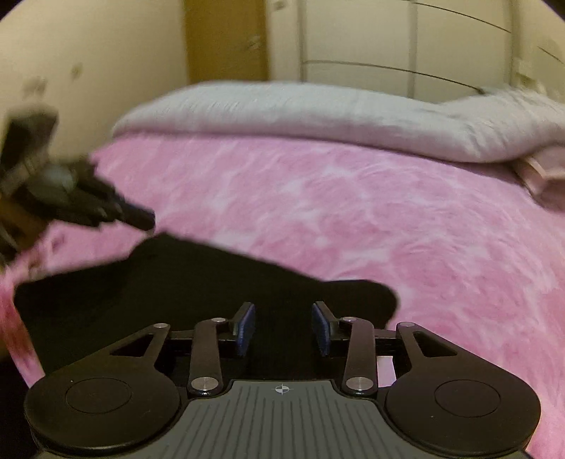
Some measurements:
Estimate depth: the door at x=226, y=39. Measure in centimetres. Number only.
180.4
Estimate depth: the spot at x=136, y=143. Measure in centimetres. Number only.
86.8
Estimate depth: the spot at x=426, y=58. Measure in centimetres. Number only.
140.0
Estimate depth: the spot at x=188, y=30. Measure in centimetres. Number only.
181.4
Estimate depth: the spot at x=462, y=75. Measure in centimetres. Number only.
134.2
